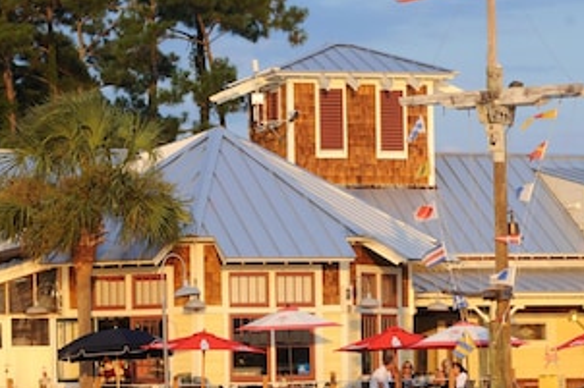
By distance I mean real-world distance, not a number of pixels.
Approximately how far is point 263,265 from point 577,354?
10.1 meters

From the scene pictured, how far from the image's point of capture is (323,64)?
54431 mm

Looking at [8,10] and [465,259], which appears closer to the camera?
[465,259]

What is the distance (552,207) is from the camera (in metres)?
55.7

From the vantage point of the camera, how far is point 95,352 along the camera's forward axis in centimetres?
4142

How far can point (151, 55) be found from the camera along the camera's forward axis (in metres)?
70.1

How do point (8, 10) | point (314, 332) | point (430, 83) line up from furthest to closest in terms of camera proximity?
1. point (8, 10)
2. point (430, 83)
3. point (314, 332)

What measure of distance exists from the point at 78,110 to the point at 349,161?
11.0 metres

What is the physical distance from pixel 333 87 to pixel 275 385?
11.8 metres

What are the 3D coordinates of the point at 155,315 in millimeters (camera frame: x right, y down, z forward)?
(-2897, 2589, 45887)

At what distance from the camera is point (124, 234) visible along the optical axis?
44.1 meters

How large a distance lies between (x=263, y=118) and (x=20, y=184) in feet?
38.6

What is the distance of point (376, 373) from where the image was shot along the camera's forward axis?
41405mm

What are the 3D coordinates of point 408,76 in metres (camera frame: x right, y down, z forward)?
(2.93, -2.95, 54.11)

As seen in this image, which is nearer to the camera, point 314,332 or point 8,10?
point 314,332

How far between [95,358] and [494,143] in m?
9.69

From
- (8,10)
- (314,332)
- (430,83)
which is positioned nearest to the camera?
(314,332)

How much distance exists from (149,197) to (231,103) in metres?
22.2

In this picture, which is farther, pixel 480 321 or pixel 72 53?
pixel 72 53

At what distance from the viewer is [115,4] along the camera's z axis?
7166 centimetres

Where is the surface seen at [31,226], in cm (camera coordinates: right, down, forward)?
(-531, 67, 4424)

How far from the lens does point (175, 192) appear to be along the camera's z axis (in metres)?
46.8

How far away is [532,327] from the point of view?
52.3m
